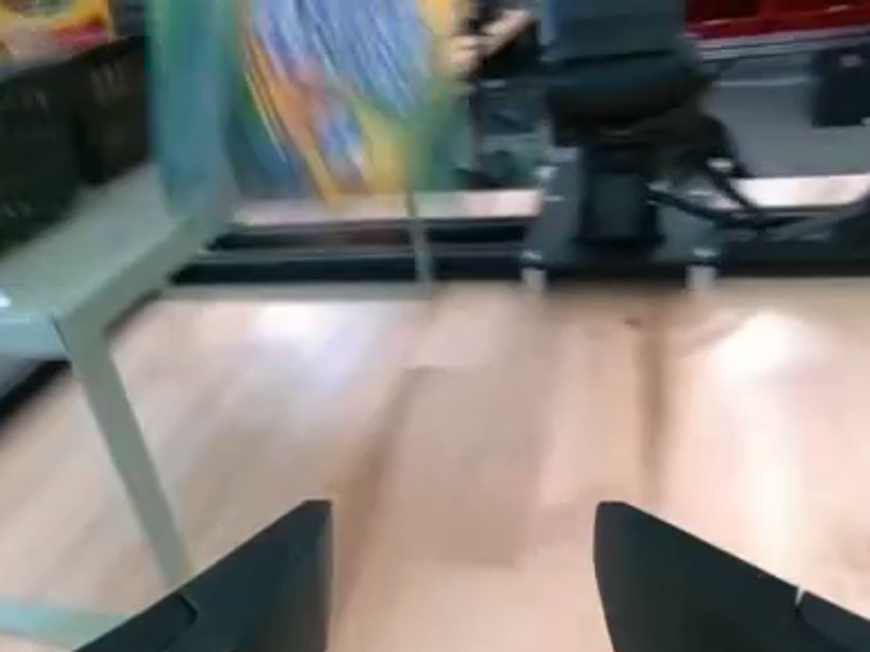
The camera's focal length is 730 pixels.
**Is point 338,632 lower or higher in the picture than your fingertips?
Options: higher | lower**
lower

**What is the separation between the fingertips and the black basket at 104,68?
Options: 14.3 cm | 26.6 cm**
26.6 cm

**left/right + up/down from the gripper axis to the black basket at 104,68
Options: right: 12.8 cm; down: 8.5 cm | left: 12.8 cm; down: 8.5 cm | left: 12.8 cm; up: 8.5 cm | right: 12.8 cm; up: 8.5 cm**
left: 12.8 cm; up: 8.5 cm

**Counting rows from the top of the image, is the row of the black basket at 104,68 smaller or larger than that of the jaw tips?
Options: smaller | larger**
smaller

